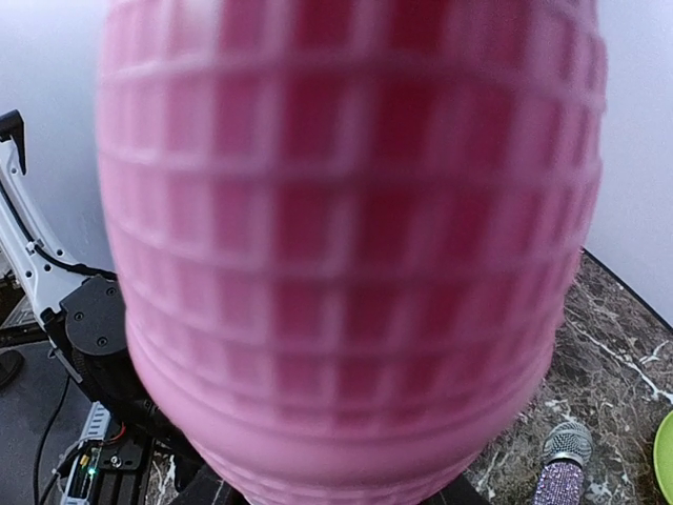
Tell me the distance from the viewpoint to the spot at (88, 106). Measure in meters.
~0.407 m
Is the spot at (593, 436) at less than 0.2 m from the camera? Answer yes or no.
no
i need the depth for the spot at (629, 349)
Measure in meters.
~0.340 m
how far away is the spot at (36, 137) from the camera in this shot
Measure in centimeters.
~41.0 cm
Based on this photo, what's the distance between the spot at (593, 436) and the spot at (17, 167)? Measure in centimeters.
~62.9 cm
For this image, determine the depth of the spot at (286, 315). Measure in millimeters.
~44 mm
